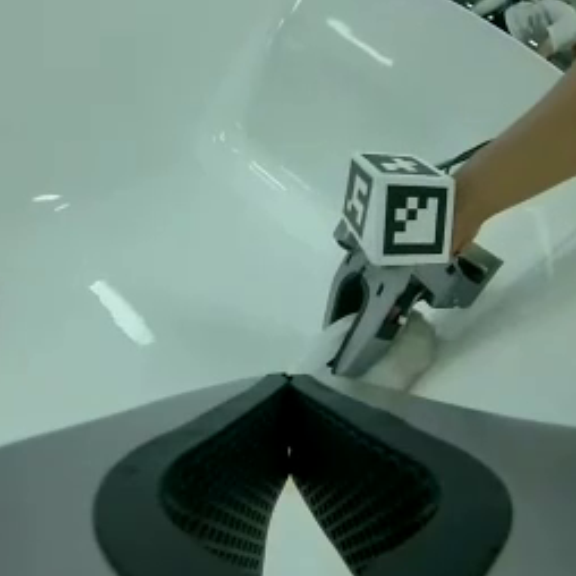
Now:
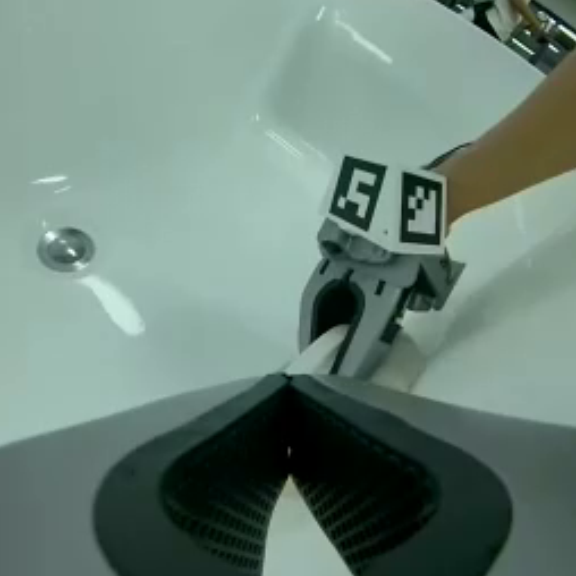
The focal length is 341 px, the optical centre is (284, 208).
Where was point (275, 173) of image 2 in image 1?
[239, 202]
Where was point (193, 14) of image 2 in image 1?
[122, 25]
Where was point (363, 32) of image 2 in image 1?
[344, 32]
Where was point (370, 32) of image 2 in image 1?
[351, 32]
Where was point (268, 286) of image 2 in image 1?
[207, 354]
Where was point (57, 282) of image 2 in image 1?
out of view
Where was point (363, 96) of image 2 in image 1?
[345, 107]
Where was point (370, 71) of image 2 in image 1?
[352, 77]
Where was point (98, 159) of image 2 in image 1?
[21, 201]
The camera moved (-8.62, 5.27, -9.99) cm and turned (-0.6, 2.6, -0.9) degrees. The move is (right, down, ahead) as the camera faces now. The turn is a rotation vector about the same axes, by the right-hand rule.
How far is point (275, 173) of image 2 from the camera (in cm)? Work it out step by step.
In image 1: (239, 202)
Lens distortion: small
Corrected for the turn = (239, 202) rotated by (0.6, -2.6, 0.9) degrees = (223, 198)
Disparity in x = 223 - 275 = -52 px
Pixels from centre = 223 - 284 = -61 px
Depth = (focal length × move right - pixels from centre × move ahead) / disparity = (341 × (-8.62) - (-61) × (-9.99)) / (-52) = (-2939.42 - 609.39) / (-52) = -3548.81 / (-52) = 68.2 cm
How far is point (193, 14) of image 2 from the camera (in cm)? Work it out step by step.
In image 1: (122, 25)
Lens distortion: too large to triangulate
Depth ≈ 48.4 cm
